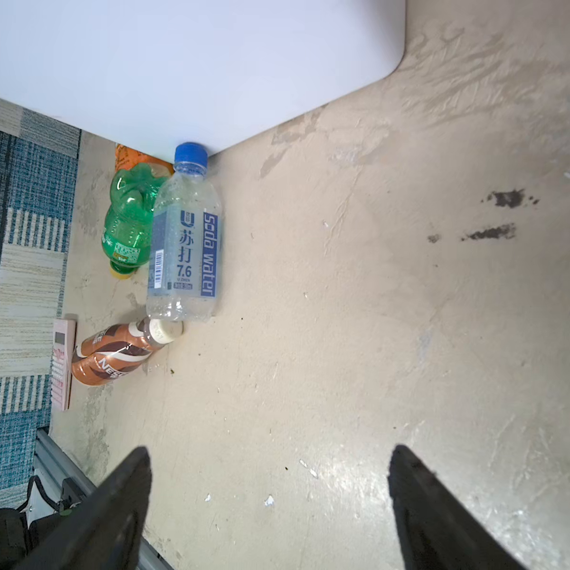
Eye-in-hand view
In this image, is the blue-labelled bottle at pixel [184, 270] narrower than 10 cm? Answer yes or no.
yes

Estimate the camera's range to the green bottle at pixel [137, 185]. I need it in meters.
approximately 0.32 m

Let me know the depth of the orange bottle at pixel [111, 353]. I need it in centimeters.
approximately 36 cm

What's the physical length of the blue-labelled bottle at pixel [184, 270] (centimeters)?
approximately 16 cm

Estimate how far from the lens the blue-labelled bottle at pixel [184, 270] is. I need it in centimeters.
approximately 29 cm

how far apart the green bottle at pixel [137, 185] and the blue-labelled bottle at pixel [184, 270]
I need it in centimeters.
approximately 11 cm

